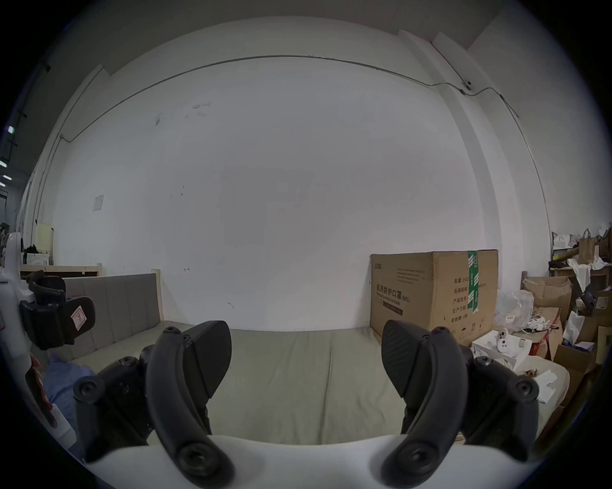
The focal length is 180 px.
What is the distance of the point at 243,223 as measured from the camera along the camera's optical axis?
1.124 meters

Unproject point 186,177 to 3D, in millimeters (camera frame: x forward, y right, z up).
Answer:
(1110, -893, 507)

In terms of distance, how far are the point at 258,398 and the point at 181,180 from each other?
4.690 ft

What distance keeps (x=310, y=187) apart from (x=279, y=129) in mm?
548

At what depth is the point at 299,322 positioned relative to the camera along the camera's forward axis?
1.101m

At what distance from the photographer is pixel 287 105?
120.9 centimetres

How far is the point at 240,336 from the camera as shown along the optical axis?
0.939m

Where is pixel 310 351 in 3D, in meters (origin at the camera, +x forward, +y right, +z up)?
(0.799, 0.022, -0.532)

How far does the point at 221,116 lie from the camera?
3.828 ft

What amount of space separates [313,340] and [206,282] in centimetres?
77.4

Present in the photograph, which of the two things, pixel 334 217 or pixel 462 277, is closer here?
pixel 462 277

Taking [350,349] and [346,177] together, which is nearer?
[350,349]

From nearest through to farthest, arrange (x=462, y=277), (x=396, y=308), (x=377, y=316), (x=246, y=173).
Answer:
(x=462, y=277) < (x=396, y=308) < (x=377, y=316) < (x=246, y=173)

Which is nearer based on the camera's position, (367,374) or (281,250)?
(367,374)

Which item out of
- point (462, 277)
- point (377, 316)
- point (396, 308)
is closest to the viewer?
point (462, 277)

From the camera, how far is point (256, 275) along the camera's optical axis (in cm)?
110.6

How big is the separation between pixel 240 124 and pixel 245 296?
4.251 ft

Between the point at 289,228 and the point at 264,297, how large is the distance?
0.471 metres

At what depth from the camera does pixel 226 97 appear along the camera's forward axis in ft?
3.886

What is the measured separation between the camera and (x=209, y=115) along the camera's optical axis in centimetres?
116.0

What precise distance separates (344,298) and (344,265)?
0.718 ft

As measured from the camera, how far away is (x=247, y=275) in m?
1.101

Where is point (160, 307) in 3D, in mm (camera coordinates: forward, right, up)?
(999, -1071, -458)
